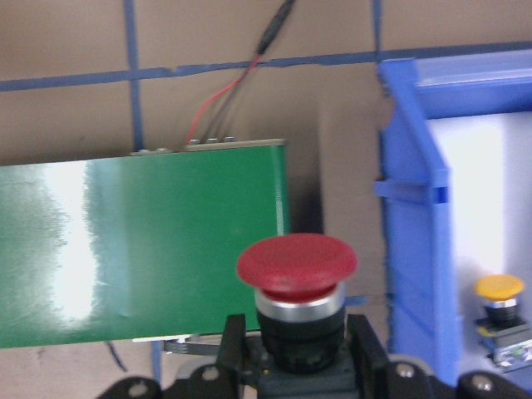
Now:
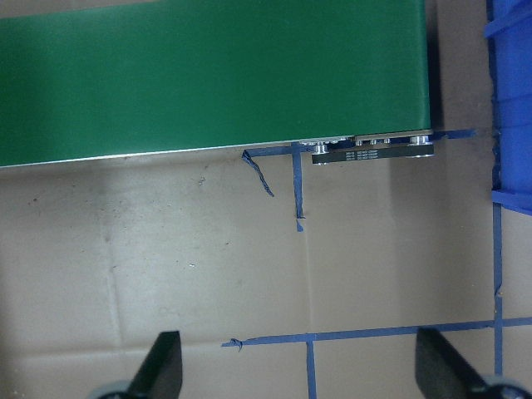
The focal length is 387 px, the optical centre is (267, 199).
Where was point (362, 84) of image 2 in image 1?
[207, 271]
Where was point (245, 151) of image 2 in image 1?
hidden
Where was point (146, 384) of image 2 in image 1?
on the gripper
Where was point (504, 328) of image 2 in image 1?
out of view
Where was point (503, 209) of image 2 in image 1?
hidden
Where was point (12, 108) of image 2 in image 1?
out of view
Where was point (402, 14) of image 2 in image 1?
[255, 190]
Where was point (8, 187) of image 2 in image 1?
out of view
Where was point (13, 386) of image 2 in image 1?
out of view
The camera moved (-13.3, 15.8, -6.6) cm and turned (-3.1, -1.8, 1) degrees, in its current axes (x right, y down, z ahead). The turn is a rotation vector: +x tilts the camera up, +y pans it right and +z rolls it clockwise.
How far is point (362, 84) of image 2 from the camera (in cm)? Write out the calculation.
Same point in image 1: (207, 271)
Lens distortion: small
Without the rotation = (207, 271) rotated by (3.1, 1.8, -1) degrees = (221, 250)
Parallax in y = 250 - 84 = 166 px
Pixels from centre = 250 - 199 = 51 px
Depth = (focal length * move down - pixels from centre * move ahead) / parallax = (387 * 15.8 - 51 * (-6.6)) / 166 = (6114.6 - (-336.6)) / 166 = 6451.2 / 166 = 38.9 cm
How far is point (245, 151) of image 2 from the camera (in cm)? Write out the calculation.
Same point in image 1: hidden, so can't triangulate
Depth: about 46.8 cm
